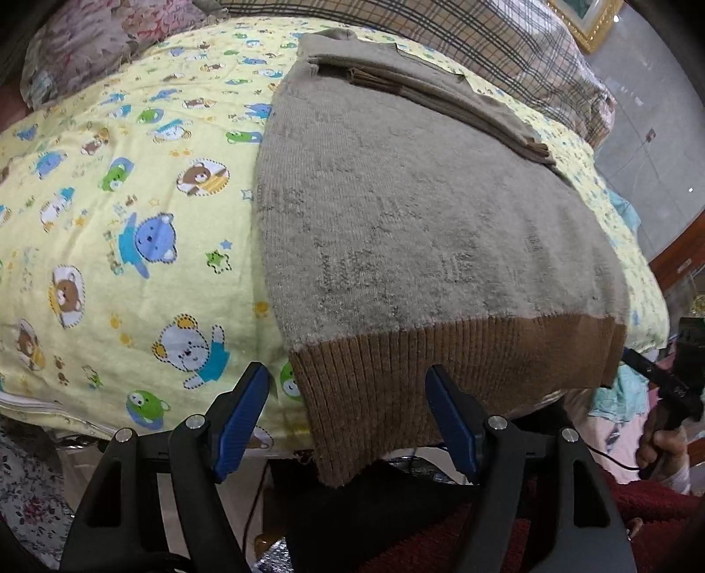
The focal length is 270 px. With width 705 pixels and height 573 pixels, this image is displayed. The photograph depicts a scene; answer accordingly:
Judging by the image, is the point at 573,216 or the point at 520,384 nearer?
the point at 520,384

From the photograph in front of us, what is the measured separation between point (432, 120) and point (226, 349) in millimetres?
303

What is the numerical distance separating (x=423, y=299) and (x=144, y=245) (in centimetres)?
13.7

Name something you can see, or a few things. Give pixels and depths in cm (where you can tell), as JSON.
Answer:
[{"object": "plaid pillow", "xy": [507, 44]}, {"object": "yellow cartoon-print bed sheet", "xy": [132, 199], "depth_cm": 10.4}, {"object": "floral cushion", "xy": [101, 39]}, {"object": "beige knit sweater", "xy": [419, 211], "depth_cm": 15.0}]

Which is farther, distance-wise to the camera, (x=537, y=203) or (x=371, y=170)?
(x=537, y=203)

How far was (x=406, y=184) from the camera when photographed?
0.527ft

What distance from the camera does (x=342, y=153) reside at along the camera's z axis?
0.162 metres

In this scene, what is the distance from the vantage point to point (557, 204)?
269 millimetres

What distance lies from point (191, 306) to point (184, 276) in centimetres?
1.4

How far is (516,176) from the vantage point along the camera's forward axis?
0.254 m

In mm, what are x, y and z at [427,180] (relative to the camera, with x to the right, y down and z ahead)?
(55, -80, 171)

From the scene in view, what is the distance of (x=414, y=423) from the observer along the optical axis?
0.133 meters

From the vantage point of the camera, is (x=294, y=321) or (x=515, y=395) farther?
(x=515, y=395)

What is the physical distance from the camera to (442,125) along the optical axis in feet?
0.824

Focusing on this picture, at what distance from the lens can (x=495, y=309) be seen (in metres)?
0.142

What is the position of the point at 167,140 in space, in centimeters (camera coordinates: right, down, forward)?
(-11.9, -10.3, 12.8)

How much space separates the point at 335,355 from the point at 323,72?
317 millimetres

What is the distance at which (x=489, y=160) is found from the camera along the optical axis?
0.242 metres
